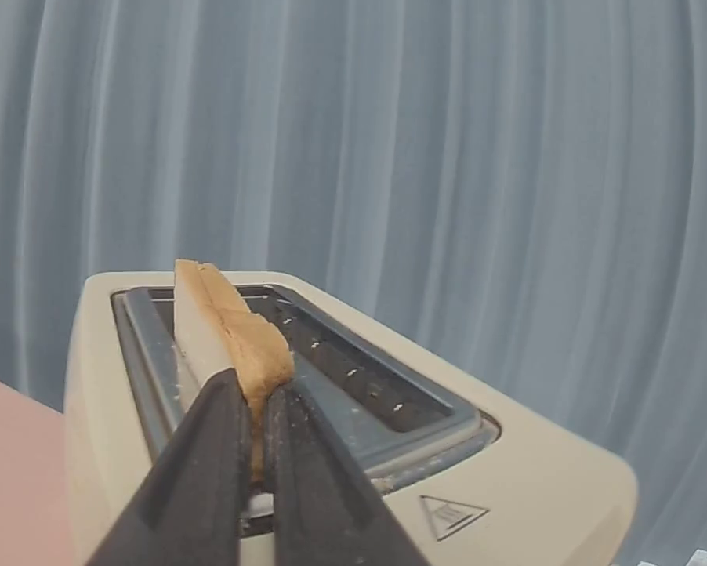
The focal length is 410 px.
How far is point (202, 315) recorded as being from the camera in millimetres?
109

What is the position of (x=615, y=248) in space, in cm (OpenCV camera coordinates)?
(47.4, -3.7, 70.2)

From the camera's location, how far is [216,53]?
646 millimetres

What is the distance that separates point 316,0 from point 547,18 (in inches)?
17.01

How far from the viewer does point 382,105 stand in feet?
2.139

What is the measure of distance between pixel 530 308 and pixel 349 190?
1.282 feet

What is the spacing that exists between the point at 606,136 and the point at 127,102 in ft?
3.004

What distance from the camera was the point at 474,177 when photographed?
2.318 feet

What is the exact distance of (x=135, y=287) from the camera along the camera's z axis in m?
0.188

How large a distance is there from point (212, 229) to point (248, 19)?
412 mm

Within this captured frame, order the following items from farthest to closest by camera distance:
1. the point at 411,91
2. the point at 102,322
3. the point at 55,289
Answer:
the point at 55,289 > the point at 411,91 > the point at 102,322

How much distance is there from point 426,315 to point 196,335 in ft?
2.250

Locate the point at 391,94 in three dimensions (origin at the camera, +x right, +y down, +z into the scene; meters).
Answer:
(0.073, -0.309, 0.640)

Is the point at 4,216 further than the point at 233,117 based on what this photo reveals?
Yes

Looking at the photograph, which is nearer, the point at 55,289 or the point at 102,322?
the point at 102,322

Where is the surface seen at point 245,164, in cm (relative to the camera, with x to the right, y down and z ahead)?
(-19.2, -21.1, 69.7)

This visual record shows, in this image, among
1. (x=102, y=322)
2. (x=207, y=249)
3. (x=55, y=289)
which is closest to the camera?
(x=102, y=322)

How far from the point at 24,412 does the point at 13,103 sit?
0.884 m

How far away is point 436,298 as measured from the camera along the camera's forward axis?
768mm

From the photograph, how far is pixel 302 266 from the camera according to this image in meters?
0.751

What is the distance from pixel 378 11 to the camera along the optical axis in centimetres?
62.3

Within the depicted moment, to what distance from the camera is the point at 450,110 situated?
2.220ft

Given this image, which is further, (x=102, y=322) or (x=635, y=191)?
(x=635, y=191)
